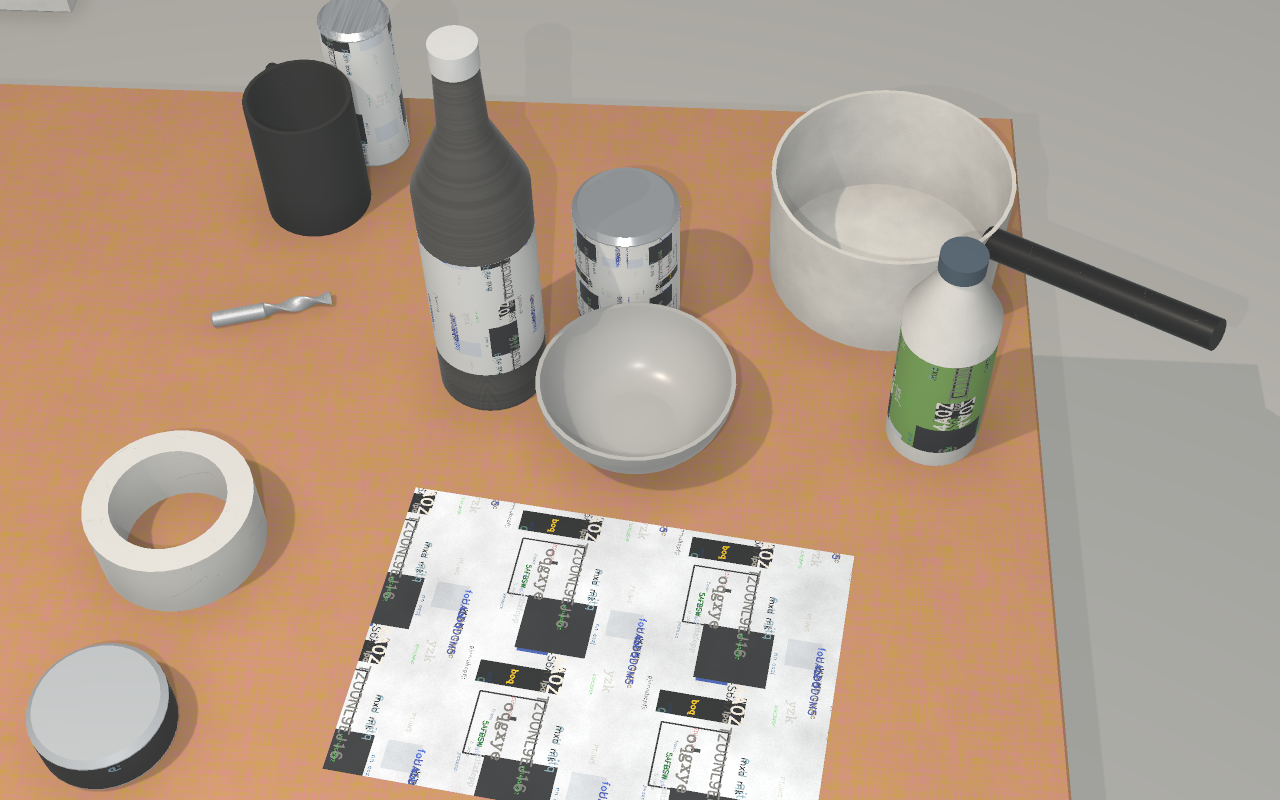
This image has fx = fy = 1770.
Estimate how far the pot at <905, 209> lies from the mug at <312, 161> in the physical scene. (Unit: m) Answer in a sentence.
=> Measured in 3D, the distance from the mug at <312, 161> to the pot at <905, 209> is 0.44 meters.
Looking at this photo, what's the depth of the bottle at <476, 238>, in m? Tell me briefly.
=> The depth at the bottle at <476, 238> is 1.10 meters.
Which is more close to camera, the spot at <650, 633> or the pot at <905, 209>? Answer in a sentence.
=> When the spot at <650, 633> and the pot at <905, 209> are compared by distance to the camera, the closer is the spot at <650, 633>.
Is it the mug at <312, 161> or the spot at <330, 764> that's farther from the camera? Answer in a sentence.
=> Out of the mug at <312, 161> and the spot at <330, 764>, the one further from the camera is the mug at <312, 161>.
